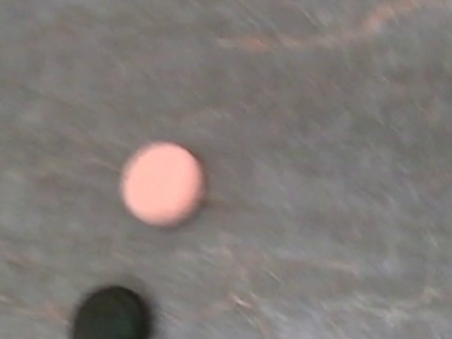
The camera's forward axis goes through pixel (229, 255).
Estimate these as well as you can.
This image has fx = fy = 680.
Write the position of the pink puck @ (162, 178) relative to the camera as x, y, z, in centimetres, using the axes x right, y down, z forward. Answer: (-3.9, -4.5, 39.8)
